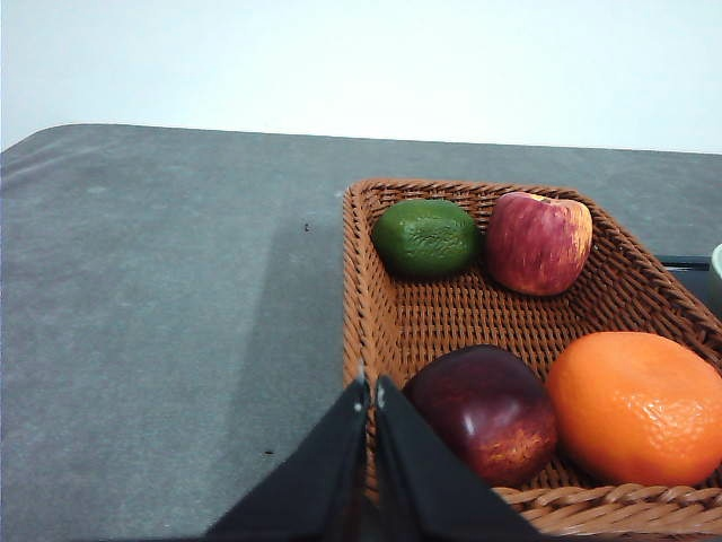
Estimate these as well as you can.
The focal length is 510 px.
> how wide would u say the red apple at (537, 234) is
Answer in centimeters.
That'd be about 6.8 cm.
> How far does the camera sit from the red apple at (537, 234), in centimeters?
It's 33.8 cm away.
> Could you figure out which of the orange at (635, 398) and the green fruit at (424, 237) is farther away?
The green fruit is the more distant one.
